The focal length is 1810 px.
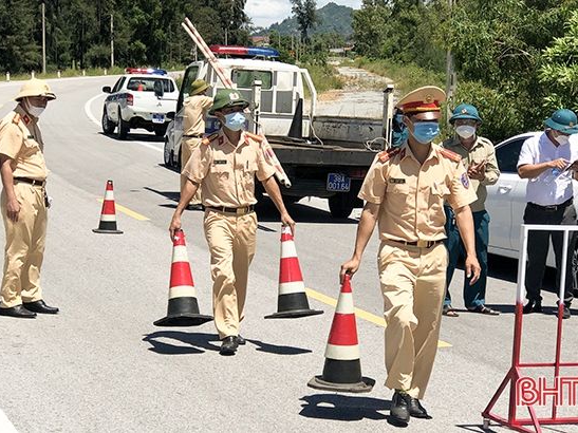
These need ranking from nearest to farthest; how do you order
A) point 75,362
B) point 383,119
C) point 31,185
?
1. point 75,362
2. point 31,185
3. point 383,119

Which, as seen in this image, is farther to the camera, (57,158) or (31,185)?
(57,158)

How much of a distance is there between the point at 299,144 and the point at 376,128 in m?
1.33

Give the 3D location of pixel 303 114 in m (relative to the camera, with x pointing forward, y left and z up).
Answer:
(31.42, -0.26, 1.77)

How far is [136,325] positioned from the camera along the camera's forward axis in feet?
47.8

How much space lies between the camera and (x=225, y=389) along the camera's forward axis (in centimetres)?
1148

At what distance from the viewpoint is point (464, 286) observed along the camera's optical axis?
1696cm

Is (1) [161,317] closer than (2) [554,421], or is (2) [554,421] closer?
(2) [554,421]

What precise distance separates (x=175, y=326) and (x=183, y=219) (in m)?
11.3

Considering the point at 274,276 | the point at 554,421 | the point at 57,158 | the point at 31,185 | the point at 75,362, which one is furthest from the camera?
the point at 57,158

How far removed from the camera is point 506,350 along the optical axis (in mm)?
13900

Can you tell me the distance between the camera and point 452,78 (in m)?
37.0

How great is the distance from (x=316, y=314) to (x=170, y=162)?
73.1ft

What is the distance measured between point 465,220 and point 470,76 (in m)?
22.6

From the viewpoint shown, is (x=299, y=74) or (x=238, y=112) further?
(x=299, y=74)

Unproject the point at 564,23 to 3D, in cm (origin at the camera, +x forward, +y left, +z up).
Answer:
(2958, -450, 315)

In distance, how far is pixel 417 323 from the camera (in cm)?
1051

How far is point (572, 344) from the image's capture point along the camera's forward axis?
1448 cm

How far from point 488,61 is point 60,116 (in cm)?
3612

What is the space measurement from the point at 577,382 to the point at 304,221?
1658 centimetres

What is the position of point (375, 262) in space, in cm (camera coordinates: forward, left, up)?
(2113, -101, -54)

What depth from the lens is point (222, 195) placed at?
525 inches

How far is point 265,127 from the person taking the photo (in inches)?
1203
